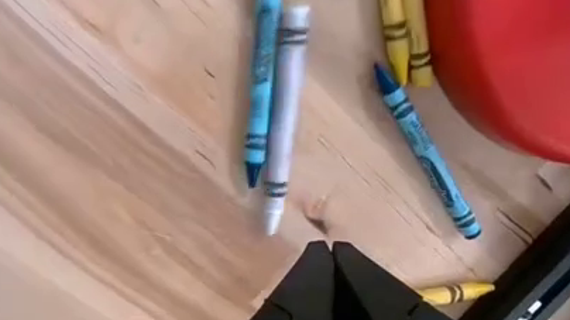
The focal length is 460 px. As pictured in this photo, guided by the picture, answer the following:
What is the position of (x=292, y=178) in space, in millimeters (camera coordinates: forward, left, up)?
(198, -3, -8)

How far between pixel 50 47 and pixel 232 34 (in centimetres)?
6.8

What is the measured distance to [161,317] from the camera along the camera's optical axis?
20.1 centimetres

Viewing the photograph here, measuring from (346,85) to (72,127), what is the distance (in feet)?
0.364

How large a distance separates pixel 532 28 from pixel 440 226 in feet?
0.305

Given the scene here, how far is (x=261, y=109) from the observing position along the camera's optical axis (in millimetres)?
186

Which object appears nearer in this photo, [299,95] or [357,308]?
[357,308]

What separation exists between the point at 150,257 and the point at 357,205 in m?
0.094

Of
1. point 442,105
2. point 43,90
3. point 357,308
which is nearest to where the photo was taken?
point 357,308

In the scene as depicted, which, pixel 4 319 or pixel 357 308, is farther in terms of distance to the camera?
pixel 4 319

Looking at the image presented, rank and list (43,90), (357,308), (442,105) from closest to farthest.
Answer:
(357,308), (43,90), (442,105)

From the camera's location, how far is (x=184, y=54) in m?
0.181

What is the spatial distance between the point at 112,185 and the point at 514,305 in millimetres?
191

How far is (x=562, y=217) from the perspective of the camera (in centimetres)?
22.2

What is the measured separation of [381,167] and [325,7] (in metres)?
0.072

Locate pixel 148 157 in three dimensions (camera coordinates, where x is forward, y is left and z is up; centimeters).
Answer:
(18.7, 5.5, 0.1)

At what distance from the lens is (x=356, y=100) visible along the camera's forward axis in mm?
196

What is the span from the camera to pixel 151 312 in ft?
0.655

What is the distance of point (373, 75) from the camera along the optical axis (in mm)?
195

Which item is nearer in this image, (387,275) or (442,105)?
(387,275)

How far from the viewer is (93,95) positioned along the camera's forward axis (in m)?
0.179

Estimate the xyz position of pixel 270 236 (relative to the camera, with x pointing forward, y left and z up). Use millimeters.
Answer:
(202, 6, -34)

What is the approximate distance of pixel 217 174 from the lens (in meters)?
0.193
